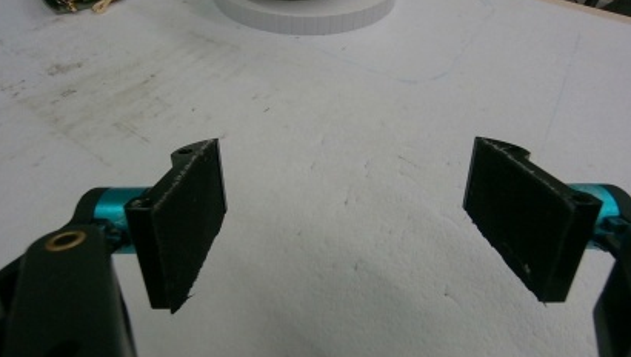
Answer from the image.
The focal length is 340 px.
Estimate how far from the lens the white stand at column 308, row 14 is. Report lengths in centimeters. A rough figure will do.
25 cm
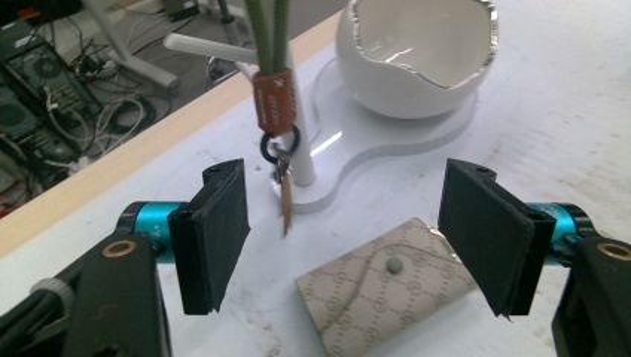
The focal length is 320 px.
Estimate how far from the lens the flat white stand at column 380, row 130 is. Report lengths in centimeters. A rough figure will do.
30 cm
